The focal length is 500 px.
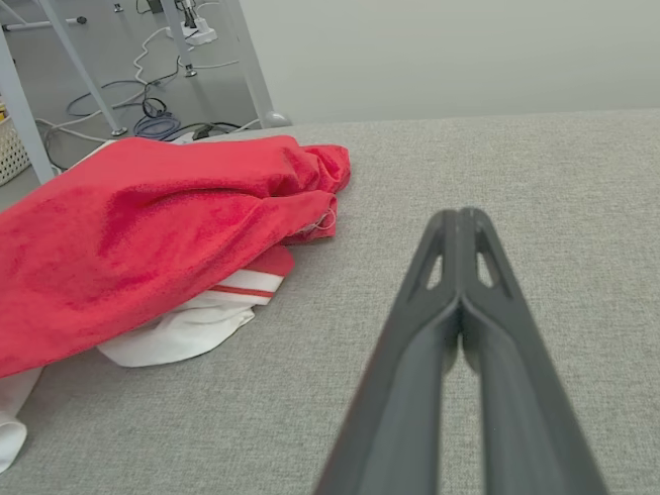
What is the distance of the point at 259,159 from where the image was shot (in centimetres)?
30.7

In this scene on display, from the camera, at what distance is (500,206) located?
318mm

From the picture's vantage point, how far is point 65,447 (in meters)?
0.281

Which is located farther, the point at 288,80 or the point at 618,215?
the point at 288,80

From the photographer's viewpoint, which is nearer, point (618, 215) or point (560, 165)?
point (618, 215)

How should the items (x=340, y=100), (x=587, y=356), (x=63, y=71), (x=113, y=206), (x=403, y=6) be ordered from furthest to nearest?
(x=63, y=71) → (x=340, y=100) → (x=403, y=6) → (x=113, y=206) → (x=587, y=356)

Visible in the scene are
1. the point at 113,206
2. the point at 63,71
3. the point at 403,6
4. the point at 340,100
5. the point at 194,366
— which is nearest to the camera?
the point at 113,206

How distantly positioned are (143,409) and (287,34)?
534 millimetres

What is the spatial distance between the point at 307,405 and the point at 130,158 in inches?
6.66

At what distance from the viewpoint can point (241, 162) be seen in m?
0.302

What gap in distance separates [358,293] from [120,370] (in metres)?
0.135

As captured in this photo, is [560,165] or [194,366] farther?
[560,165]

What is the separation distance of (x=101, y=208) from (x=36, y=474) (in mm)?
131

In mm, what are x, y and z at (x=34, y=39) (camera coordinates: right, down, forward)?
(-1234, -883, 2260)

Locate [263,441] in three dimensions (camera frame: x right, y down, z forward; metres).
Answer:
(-0.029, 0.090, 0.251)

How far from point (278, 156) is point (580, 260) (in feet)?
0.637

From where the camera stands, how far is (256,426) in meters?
0.257

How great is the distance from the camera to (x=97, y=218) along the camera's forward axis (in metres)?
0.262

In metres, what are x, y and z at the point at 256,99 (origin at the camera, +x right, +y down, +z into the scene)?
(-0.109, -0.222, 0.754)

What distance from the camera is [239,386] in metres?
0.276

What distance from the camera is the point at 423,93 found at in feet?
2.194

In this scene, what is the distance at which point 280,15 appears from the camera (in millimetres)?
651

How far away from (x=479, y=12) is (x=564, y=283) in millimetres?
440
